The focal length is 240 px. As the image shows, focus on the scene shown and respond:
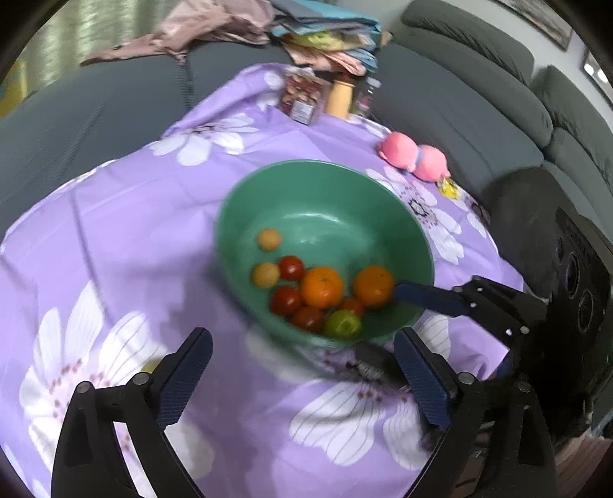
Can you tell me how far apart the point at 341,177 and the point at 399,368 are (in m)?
0.22

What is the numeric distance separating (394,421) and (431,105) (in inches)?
29.48

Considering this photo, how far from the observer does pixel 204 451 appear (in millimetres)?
139

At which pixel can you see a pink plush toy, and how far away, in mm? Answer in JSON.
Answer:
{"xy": [416, 159], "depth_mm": 465}

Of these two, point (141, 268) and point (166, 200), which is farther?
point (166, 200)

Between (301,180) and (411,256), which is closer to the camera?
(411,256)

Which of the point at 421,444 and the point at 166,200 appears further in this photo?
the point at 166,200

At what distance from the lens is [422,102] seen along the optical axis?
513 millimetres

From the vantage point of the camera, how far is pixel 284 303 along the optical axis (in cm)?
21.3

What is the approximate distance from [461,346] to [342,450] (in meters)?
0.21

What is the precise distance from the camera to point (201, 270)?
0.21m

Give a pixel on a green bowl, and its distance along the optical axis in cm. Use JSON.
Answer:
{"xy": [322, 165], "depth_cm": 25.5}

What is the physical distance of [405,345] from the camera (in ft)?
0.33

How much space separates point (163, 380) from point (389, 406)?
0.560ft

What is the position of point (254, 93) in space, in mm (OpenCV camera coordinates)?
(-114, -379, 421)

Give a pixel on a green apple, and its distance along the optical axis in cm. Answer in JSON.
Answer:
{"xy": [343, 324], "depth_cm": 18.8}

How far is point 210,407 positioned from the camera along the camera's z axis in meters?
0.16

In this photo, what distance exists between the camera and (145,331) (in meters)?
0.16

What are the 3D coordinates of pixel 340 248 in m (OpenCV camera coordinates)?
(0.044, -0.018, 0.289)

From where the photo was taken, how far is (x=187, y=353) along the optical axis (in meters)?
0.09
